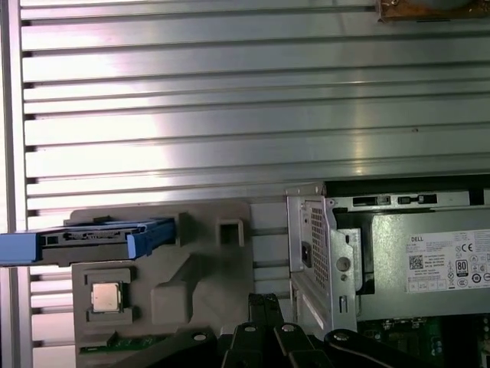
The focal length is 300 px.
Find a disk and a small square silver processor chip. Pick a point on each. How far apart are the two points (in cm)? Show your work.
Disk: at (91, 238), depth ~ 22.1 cm
Small square silver processor chip: at (106, 295), depth ~ 34.8 cm
Offset in the image plane ~ 10.0 cm
Depth offset = 34.8 - 22.1 = 12.7 cm
Total distance = sqrt(offset in the image plane**2 + depth offset**2) = sqrt(10.0**2 + 12.7**2) = 16.2 cm
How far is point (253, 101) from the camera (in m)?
0.380
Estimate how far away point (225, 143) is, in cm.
37.7
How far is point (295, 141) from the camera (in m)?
0.380
